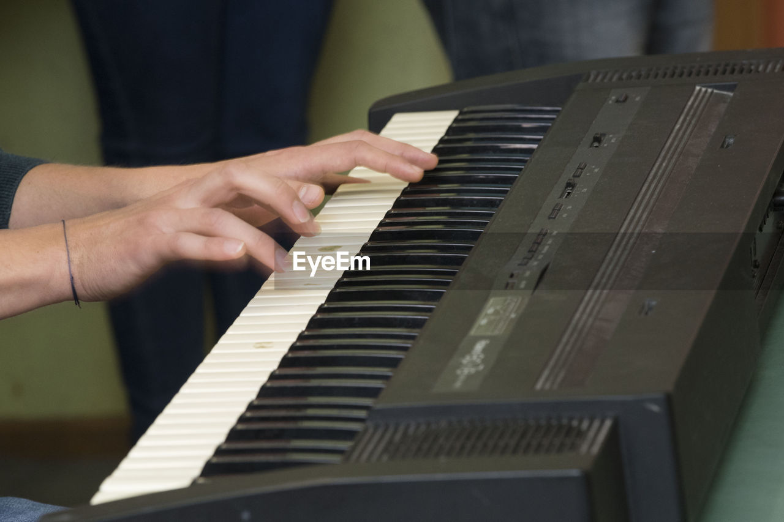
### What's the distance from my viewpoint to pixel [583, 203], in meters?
Looks like 1.083 meters.

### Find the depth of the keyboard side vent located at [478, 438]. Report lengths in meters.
0.870 meters.

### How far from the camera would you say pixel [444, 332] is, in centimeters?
The camera is 97.0 centimeters from pixel [444, 332].

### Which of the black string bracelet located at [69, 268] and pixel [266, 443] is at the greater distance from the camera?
My answer is the black string bracelet located at [69, 268].

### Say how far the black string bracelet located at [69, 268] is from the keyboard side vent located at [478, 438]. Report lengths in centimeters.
48.0 centimeters

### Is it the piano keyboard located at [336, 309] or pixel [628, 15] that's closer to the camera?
The piano keyboard located at [336, 309] is nearer.

